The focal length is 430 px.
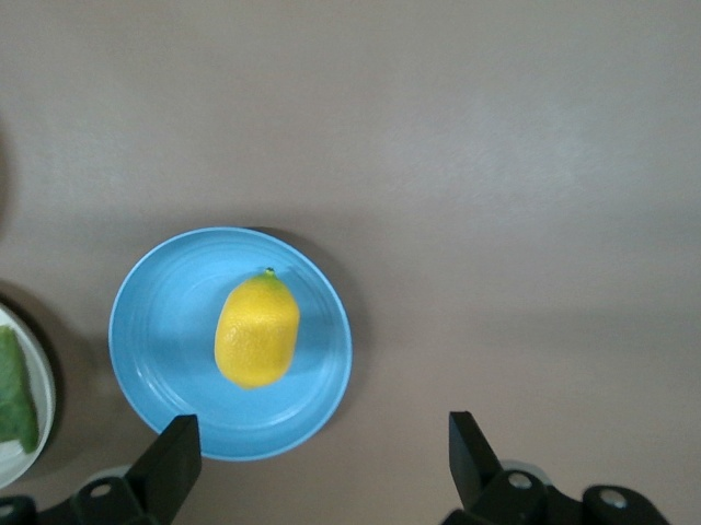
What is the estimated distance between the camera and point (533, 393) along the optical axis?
36.4 centimetres

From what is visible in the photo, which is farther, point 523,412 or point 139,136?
point 523,412

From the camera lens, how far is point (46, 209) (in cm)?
35.6

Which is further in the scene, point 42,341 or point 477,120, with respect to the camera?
point 42,341

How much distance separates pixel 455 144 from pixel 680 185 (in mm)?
183

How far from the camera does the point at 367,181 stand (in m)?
0.343

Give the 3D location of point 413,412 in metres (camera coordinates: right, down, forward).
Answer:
(0.053, 0.130, 0.371)

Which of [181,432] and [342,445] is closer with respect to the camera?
[181,432]

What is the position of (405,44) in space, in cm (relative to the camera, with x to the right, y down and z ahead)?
(4.1, -17.1, 32.7)

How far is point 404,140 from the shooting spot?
1.107 ft

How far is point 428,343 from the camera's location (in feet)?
1.185

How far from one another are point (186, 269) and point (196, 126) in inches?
4.60

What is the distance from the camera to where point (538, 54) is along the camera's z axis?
324 millimetres

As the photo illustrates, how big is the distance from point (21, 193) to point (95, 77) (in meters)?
0.117

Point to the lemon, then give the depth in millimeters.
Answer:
[257,330], 299 millimeters

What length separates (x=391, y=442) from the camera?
1.232 feet

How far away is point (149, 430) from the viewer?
0.382m

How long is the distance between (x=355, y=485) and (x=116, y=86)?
397 millimetres
